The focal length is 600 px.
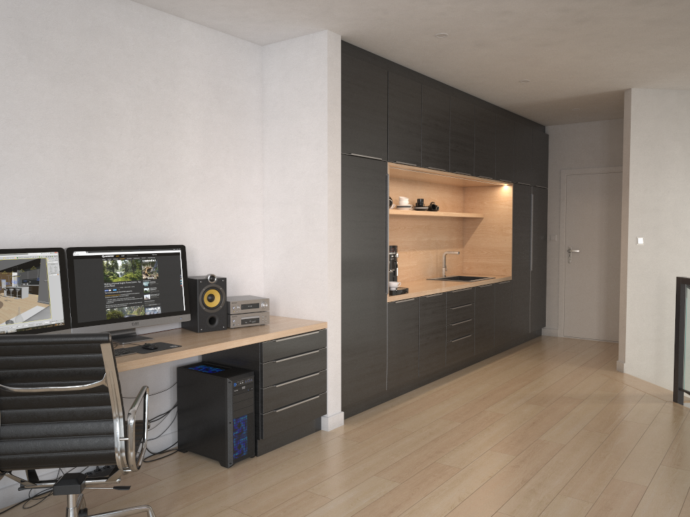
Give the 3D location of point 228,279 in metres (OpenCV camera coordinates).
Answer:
(-0.80, 0.14, 4.12)

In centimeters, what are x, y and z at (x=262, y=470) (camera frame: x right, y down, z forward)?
(-47, 121, 341)

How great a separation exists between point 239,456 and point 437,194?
3.91 m

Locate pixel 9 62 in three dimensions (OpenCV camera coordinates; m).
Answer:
(-1.64, -0.96, 2.93)

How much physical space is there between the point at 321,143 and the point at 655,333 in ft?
12.8

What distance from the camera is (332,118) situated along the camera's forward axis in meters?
4.03

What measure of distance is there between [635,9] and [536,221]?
3.96 meters

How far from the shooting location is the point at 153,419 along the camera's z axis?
3.64m

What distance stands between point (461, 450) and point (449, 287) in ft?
6.66

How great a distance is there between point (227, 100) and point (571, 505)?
10.5 feet

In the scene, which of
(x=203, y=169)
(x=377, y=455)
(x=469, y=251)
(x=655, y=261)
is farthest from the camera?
(x=469, y=251)

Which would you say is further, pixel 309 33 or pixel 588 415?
pixel 588 415

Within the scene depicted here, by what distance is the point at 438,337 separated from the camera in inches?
211

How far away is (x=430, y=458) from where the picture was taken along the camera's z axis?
3.60 metres

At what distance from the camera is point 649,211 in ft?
18.6

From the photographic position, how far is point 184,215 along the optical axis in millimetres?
3802

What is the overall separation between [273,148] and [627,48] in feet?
8.81

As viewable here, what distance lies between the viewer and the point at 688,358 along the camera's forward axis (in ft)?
15.2

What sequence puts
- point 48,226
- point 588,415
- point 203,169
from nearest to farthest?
point 48,226 → point 203,169 → point 588,415

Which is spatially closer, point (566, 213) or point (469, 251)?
point (469, 251)

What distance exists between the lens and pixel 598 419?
434 centimetres

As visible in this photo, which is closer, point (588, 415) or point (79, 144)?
point (79, 144)

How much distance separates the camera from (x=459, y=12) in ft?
11.9
